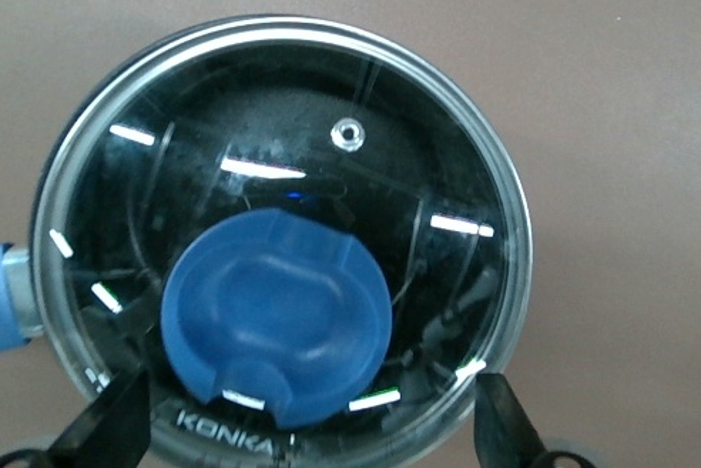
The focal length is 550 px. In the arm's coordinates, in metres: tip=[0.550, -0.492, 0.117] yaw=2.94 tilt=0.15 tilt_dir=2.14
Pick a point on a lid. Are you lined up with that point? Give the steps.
Lid: pixel (282, 217)
Where the gripper would land: (314, 383)
Error right in the picture ≈ -0.007 m
Error up in the picture ≈ 0.053 m
Picture right, in the arm's axes = (cos(yaw), sin(yaw)) = (cos(2.94), sin(2.94)) = (-0.980, 0.200)
Picture up, in the arm's axes = (-sin(yaw), cos(yaw)) = (-0.200, -0.980)
Move = error right * picture right + error up * picture up = -0.007 * (-0.980, 0.200) + 0.053 * (-0.200, -0.980) = (-0.004, -0.053) m
Goal = tip + move = (0.550, -0.492) + (-0.004, -0.053) = (0.546, -0.545) m
Length of the move = sqrt((-0.004)^2 + (-0.053)^2) = 0.053 m
Lined up (within 0.02 m)? 0.053 >= 0.02, so no
